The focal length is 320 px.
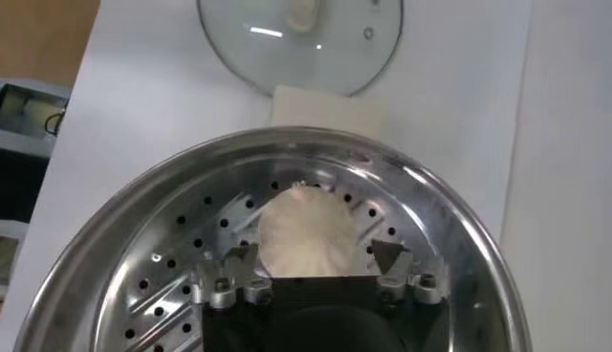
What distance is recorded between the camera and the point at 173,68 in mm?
399

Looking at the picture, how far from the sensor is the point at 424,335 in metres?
0.14

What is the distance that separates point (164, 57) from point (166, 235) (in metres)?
0.27

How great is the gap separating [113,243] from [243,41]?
307mm

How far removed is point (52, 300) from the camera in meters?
0.17

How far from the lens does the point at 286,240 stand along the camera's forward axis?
0.806 ft

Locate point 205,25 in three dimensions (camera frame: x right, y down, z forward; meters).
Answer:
(-0.135, -0.199, 0.407)

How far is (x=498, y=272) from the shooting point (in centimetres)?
23.9

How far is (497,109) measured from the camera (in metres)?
0.47

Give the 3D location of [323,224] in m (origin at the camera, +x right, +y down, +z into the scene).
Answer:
(0.011, 0.035, 0.247)

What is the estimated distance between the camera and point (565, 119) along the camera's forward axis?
1.579 ft

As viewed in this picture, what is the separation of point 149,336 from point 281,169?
15.5 centimetres

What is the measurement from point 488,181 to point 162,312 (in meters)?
0.44

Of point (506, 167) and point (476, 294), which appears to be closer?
point (476, 294)

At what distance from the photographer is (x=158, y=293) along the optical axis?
0.790 feet

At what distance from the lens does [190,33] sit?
406 mm

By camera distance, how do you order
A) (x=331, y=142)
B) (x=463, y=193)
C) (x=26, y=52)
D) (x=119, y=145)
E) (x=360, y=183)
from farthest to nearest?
(x=26, y=52), (x=463, y=193), (x=119, y=145), (x=360, y=183), (x=331, y=142)

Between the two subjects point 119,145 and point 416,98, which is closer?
point 119,145

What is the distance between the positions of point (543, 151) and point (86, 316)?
0.57m

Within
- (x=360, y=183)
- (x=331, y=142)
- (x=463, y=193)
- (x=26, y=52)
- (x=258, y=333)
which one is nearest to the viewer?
(x=258, y=333)

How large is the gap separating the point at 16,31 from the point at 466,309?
1.55 metres

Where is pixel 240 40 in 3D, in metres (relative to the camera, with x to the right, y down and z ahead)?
(-0.090, -0.181, 0.413)

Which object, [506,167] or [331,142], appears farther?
[506,167]
